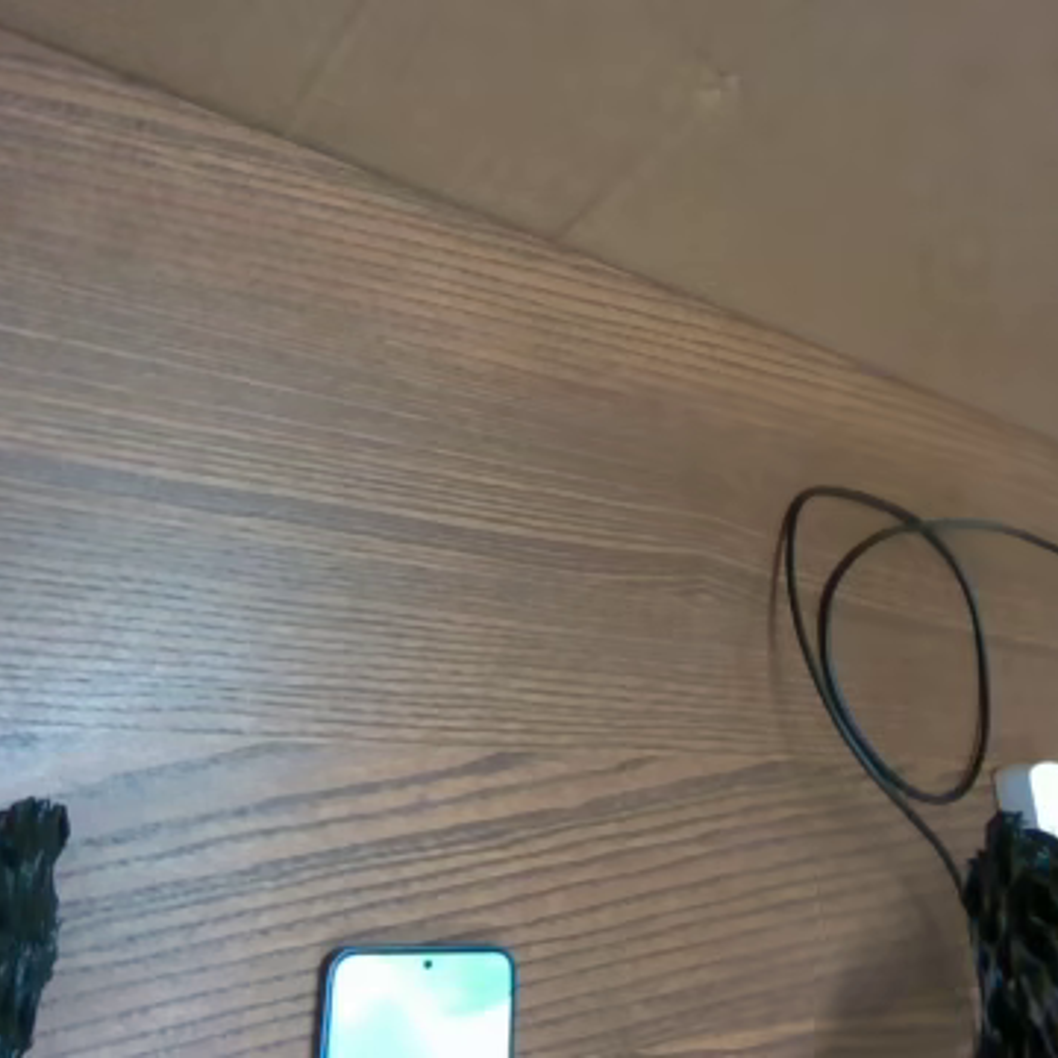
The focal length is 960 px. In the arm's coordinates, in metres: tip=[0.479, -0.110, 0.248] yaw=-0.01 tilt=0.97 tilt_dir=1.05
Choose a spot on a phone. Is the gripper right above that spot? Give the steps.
Phone: at (418, 1000)
Going straight down, the gripper lands at: (50, 870)
Error right in the picture ≈ 0.124 m
Error up in the picture ≈ -0.042 m
Picture right, in the arm's axes = (cos(yaw), sin(yaw)) = (cos(-0.01), sin(-0.01)) = (1.000, -0.010)
Picture up, in the arm's axes = (-sin(yaw), cos(yaw)) = (0.010, 1.000)
Move = error right × picture right + error up × picture up = 0.124 × (1.000, -0.010) + (-0.042) × (0.010, 1.000) = (0.124, -0.043) m
Target = tip + move = (0.479, -0.110) + (0.124, -0.043) = (0.603, -0.153) m
Length of the move = √(0.124² + (-0.043)²) = 0.131 m
Lined up (within 0.02 m)? 0.131 ≥ 0.02, so no
